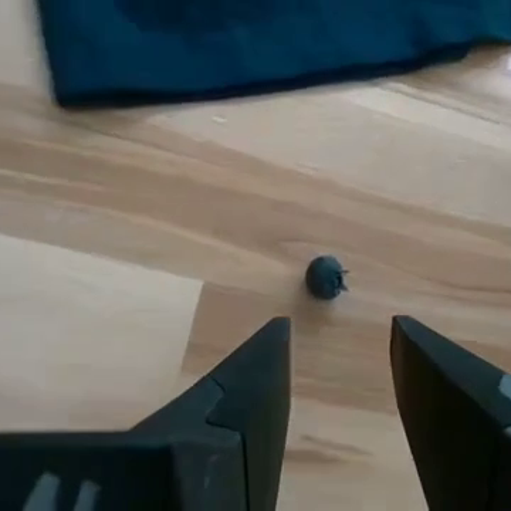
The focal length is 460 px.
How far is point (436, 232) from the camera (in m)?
0.19
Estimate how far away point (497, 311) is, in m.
0.19
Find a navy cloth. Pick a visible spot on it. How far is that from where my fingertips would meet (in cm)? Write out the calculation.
Where the fingertips would meet: pixel (349, 334), depth ≈ 10.9 cm
Navy cloth: pixel (142, 51), depth ≈ 17.5 cm
Ahead = object depth - fingertip depth = 17.5 - 10.9 = 6.6 cm
Right of the fingertips ≈ -7.2 cm
Down from the fingertips ≈ -9.7 cm
Total distance = sqrt(ahead^2 + right^2 + down^2) = sqrt(6.6^2 + (-7.2)^2 + (-9.7)^2) = 13.8 cm
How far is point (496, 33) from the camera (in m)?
0.21
